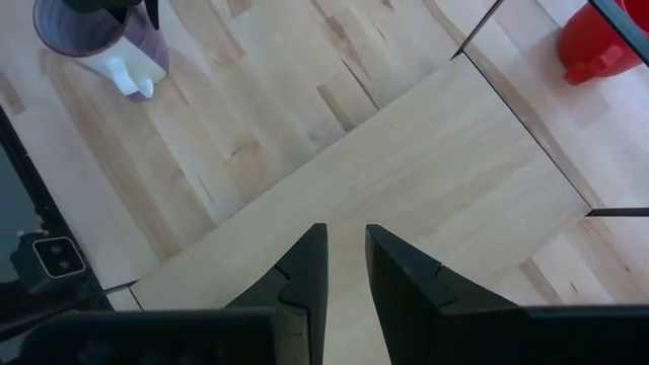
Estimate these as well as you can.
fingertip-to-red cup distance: 14 inches
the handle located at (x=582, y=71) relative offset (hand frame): right: 10 inches, then up: 2 inches, then forward: 10 inches
